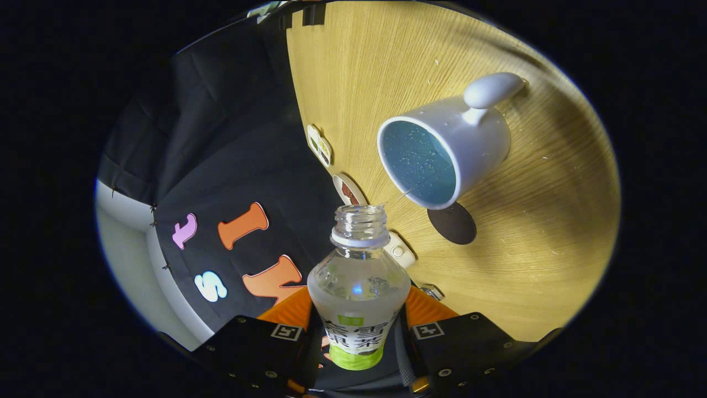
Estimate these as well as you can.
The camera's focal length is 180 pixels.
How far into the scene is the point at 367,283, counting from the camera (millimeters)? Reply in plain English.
The range from the camera to the point at 367,283 is 88 mm.
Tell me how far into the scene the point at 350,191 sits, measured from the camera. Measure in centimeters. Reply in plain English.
The distance from the camera to the point at 350,191 is 54.4 cm.
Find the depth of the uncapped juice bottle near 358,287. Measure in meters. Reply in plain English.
Measured from the camera, the uncapped juice bottle near 358,287 is 0.086 m away.
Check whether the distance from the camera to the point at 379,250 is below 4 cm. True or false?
false
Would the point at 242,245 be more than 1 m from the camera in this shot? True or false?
false
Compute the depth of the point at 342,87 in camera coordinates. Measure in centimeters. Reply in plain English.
Measured from the camera, the point at 342,87 is 26.7 cm away.
